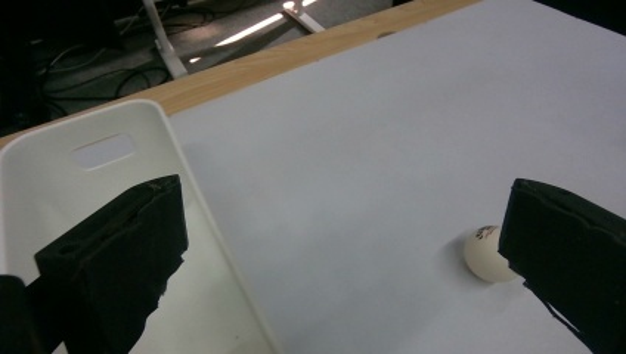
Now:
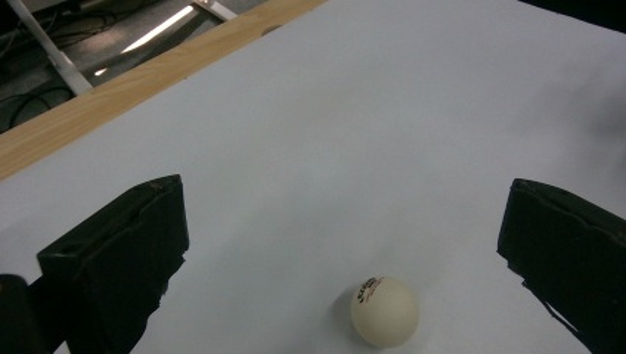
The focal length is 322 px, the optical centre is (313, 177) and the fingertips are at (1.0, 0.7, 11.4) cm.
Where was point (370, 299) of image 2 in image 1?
[488, 237]
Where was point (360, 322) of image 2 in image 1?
[475, 256]
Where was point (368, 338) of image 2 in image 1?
[480, 273]
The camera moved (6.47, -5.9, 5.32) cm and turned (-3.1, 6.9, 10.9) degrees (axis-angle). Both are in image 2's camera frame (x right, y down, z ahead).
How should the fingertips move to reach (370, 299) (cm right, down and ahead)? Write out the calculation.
In image 1: (488, 237)
Lens distortion: small
Without the rotation = (488, 237) rotated by (3.1, -6.9, -10.9) degrees = (446, 188)
Parallax in y = 188 - 299 = -111 px
Pixels from centre = 188 - 177 = 11 px
Depth = (focal length * move down - pixels from centre * move ahead) / parallax = (322 * (-5.9) - 11 * 5.32) / (-111) = (-1899.8 - 58.52) / (-111) = -1958.32 / (-111) = 17.6 cm
Right of the camera = (x - centre x) * depth / focal length = (370 - 313) * 17.6 / 322 = 3.1 cm
Down from the camera = (y - centre y) * depth / focal length = (299 - 177) * 17.6 / 322 = 6.7 cm
From the fingertips = (right, down, depth) - fingertips = (3.1, 6.7, 17.6) - (1.0, 0.7, 11.4) = (2.1, 6.0, 6.2) cm
Between the fingers? no
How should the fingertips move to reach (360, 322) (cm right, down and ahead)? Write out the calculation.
In image 1: (475, 256)
Lens distortion: small
Without the rotation = (475, 256) rotated by (3.1, -6.9, -10.9) degrees = (437, 208)
Parallax in y = 208 - 322 = -114 px
Pixels from centre = 208 - 177 = 31 px
Depth = (focal length * move down - pixels from centre * move ahead) / parallax = (322 * (-5.9) - 31 * 5.32) / (-114) = (-1899.8 - 164.92) / (-114) = -2064.72 / (-114) = 18.1 cm
Right of the camera = (x - centre x) * depth / focal length = (360 - 313) * 18.1 / 322 = 2.6 cm
Down from the camera = (y - centre y) * depth / focal length = (322 - 177) * 18.1 / 322 = 8.2 cm
From the fingertips = (right, down, depth) - fingertips = (2.6, 8.2, 18.1) - (1.0, 0.7, 11.4) = (1.6, 7.5, 6.7) cm
Between the fingers? no
